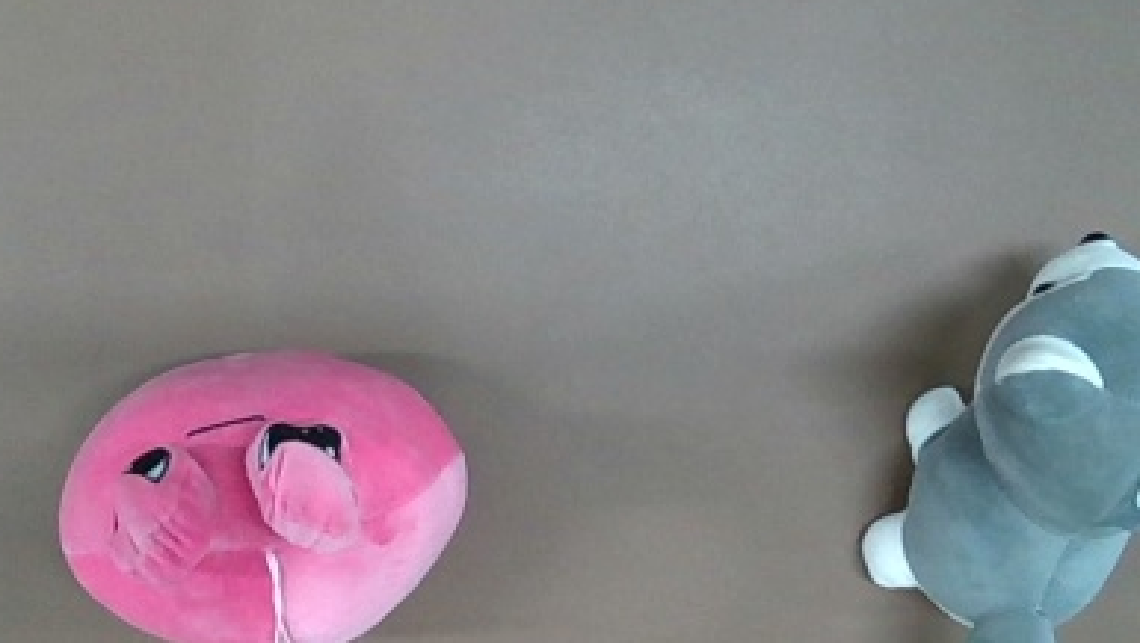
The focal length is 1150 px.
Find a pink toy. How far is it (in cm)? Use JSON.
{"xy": [262, 502], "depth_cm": 44.5}
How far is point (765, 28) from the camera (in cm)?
60.2
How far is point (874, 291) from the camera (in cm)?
61.6
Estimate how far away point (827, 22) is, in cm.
60.2
